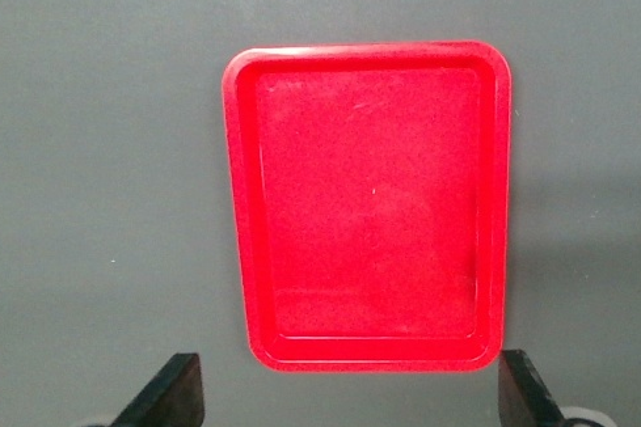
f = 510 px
Verify: TCP axis passes within 4 centimetres of the red tray at (x=369, y=207).
Yes.
how far do the fingers have to go forward to get to the red tray at (x=369, y=207)
Roughly is fine. Write numbers in words.
Thirty-five centimetres.
